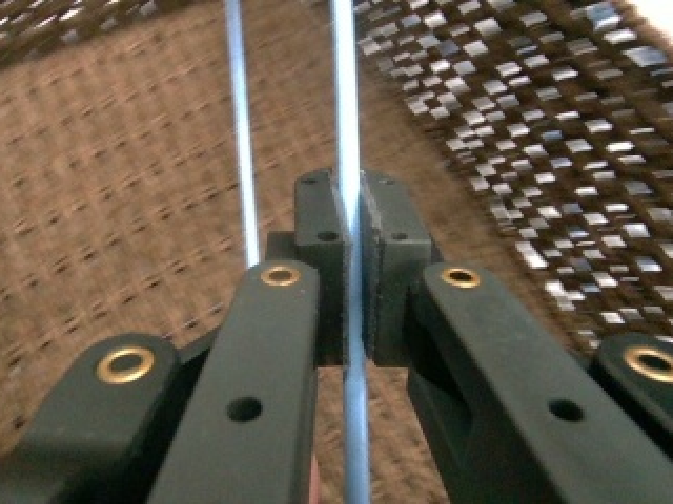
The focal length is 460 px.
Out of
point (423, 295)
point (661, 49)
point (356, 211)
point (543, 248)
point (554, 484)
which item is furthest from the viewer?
point (543, 248)

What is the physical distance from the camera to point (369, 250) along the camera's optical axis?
0.309 ft

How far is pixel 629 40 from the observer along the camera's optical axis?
15.1cm

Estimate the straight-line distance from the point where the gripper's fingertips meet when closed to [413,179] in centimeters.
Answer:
15.0

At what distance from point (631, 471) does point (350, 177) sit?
0.079 meters

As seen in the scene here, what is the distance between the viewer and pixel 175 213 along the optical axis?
216 millimetres

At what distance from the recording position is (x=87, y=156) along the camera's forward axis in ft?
0.721

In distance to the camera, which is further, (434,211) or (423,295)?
(434,211)

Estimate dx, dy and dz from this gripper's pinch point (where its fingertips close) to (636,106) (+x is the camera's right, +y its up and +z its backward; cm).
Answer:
(10.1, 4.5, -5.0)

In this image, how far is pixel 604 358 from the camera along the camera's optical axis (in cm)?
6.7

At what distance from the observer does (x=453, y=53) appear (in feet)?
0.707

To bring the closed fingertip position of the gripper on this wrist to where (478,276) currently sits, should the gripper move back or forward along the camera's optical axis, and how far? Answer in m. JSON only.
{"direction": "back", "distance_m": 0.026}

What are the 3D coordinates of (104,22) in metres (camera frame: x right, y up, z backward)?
(-0.133, 0.132, -0.254)

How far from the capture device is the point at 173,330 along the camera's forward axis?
0.635ft

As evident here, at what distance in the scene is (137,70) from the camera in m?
0.245

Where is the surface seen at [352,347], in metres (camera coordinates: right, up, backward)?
(0.003, -0.020, -0.098)

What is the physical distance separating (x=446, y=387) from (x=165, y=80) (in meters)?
0.232

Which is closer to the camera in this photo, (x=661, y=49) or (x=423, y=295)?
(x=423, y=295)

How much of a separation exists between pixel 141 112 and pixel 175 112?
0.017 m

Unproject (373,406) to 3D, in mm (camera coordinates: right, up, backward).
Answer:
(16, -66, -197)

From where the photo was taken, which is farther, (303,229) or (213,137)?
(213,137)

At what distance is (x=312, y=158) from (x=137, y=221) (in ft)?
0.306

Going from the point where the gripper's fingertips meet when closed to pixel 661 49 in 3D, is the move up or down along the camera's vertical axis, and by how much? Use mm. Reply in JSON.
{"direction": "up", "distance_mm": 59}

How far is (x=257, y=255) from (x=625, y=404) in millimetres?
171

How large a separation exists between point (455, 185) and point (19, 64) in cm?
24.2

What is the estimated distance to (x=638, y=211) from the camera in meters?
0.175

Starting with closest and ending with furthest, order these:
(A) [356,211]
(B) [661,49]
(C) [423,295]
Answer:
(C) [423,295] → (A) [356,211] → (B) [661,49]
